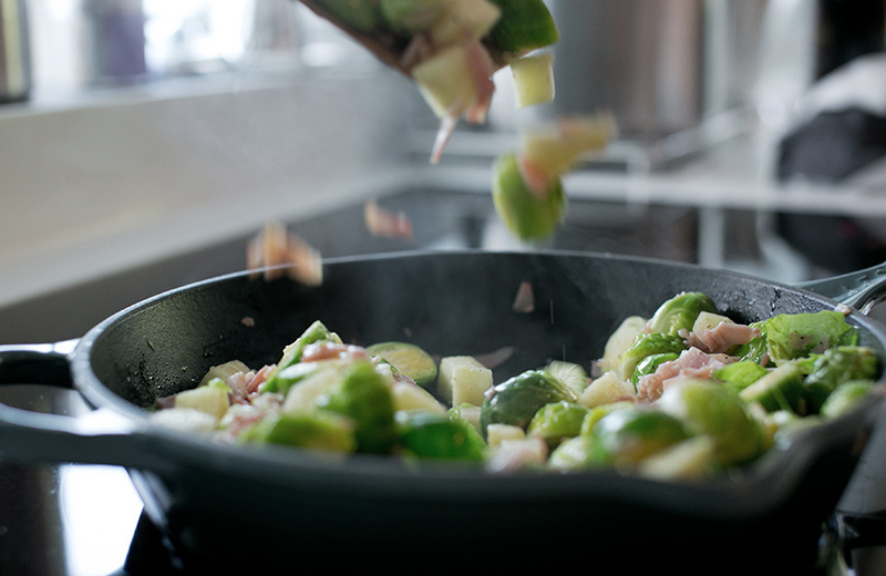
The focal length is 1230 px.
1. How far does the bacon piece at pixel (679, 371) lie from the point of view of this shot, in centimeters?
44.4 centimeters
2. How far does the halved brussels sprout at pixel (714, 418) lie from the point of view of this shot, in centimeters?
35.0 centimeters
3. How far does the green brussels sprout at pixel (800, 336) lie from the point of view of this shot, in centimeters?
43.0 centimeters
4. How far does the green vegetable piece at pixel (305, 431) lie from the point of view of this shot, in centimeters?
33.4 centimeters
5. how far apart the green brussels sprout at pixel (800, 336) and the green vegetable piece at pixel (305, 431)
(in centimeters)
19.0 centimeters
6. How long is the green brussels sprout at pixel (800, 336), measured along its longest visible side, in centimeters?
4.0 centimeters
